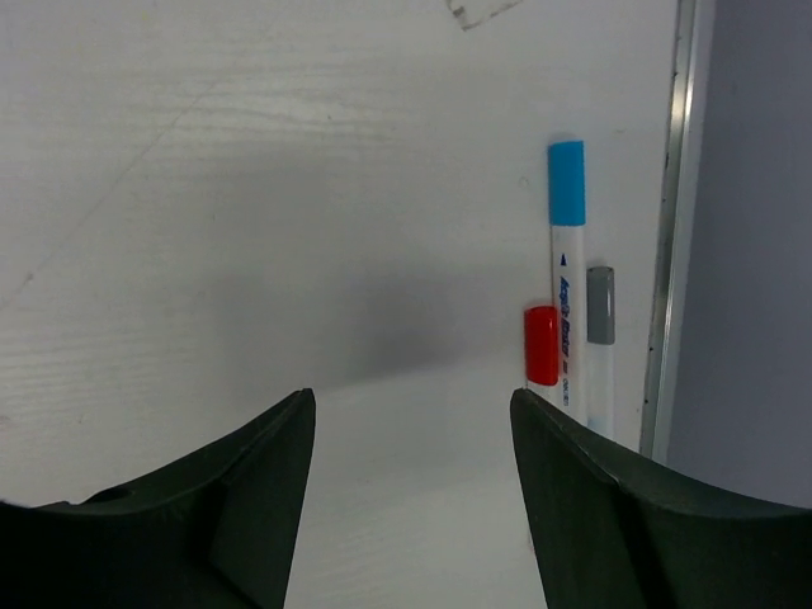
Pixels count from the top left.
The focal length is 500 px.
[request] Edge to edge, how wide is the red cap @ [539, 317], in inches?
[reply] 0.5
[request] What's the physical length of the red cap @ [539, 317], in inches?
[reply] 1.3
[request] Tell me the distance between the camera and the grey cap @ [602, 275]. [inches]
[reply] 7.8
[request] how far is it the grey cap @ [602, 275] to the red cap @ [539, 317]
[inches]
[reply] 1.2
